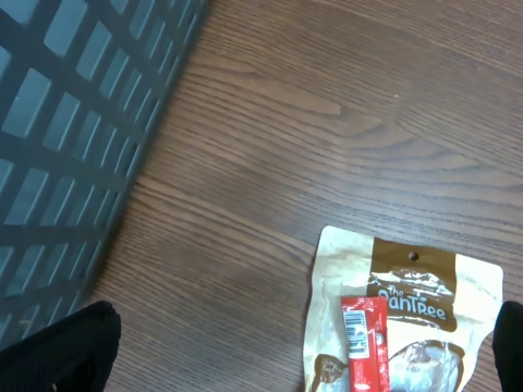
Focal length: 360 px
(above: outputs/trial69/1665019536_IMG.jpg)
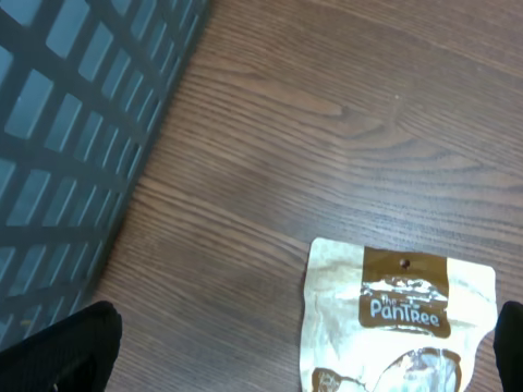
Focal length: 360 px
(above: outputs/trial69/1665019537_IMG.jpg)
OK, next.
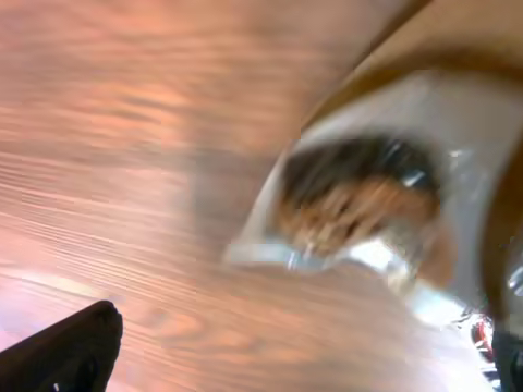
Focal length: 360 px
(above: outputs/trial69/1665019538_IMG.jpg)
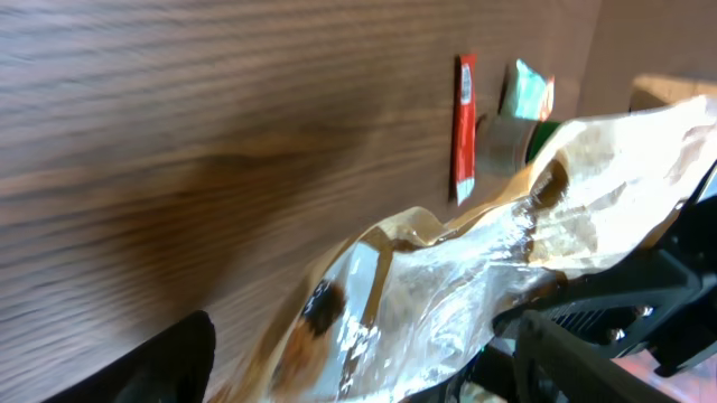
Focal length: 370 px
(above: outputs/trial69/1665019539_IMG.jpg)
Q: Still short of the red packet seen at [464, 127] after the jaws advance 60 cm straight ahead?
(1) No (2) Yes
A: 1
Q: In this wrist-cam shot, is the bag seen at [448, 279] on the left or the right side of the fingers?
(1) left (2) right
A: 2
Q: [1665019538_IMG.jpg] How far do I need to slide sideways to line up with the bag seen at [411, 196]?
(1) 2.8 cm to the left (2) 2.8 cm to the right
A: 2
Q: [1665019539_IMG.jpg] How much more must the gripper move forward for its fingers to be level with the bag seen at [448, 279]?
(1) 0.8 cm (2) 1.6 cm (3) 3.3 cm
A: 3
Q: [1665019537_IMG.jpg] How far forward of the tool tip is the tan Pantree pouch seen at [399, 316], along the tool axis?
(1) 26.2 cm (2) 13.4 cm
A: 2
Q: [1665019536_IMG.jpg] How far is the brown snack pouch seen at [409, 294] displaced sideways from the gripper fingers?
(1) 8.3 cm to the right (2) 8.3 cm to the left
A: 1
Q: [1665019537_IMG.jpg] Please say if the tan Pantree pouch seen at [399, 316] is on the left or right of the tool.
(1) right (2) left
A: 1
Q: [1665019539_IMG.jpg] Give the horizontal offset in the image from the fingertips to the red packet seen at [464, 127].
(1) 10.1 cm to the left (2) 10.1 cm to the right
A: 2
